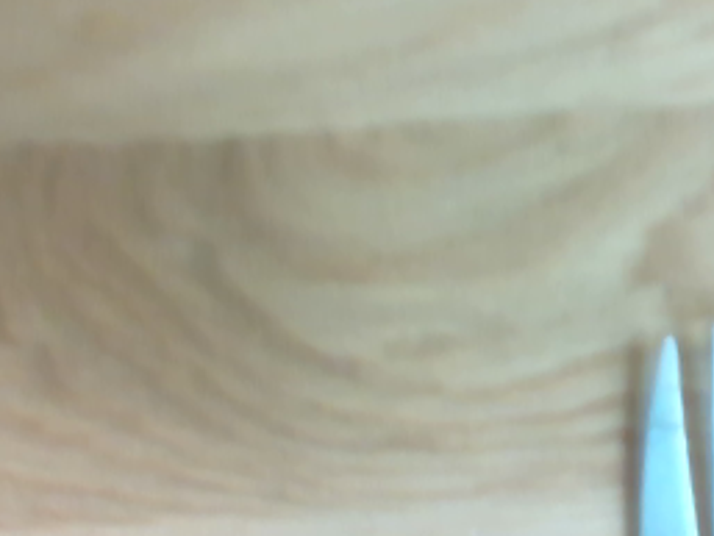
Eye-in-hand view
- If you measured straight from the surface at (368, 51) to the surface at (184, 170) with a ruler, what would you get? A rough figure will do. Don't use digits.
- three centimetres
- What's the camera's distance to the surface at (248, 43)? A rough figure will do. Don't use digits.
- twenty-two centimetres
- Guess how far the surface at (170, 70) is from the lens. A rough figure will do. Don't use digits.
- twenty-two centimetres
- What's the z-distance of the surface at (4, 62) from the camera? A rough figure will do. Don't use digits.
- twenty-three centimetres
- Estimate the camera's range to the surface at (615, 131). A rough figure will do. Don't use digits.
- twenty-two centimetres
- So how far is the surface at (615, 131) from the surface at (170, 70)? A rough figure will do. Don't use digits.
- six centimetres
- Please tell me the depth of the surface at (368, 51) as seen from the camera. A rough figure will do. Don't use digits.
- twenty-two centimetres
